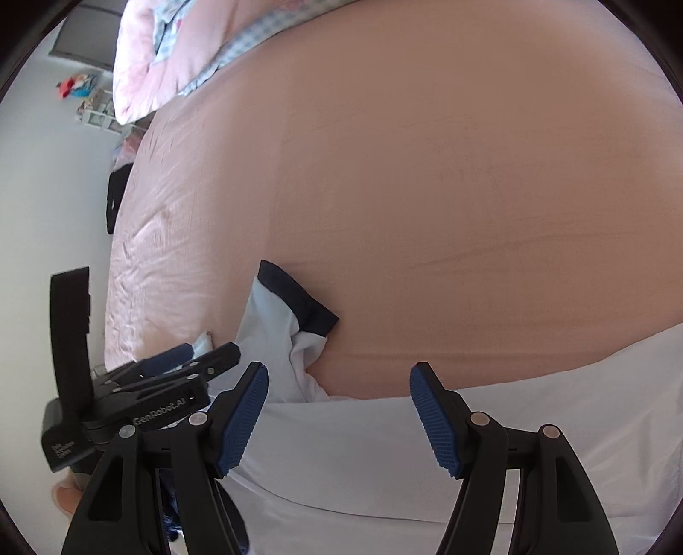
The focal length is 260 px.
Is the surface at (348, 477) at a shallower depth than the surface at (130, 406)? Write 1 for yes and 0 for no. 0
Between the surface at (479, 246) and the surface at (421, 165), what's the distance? 68 mm.
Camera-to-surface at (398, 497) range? 125 mm.
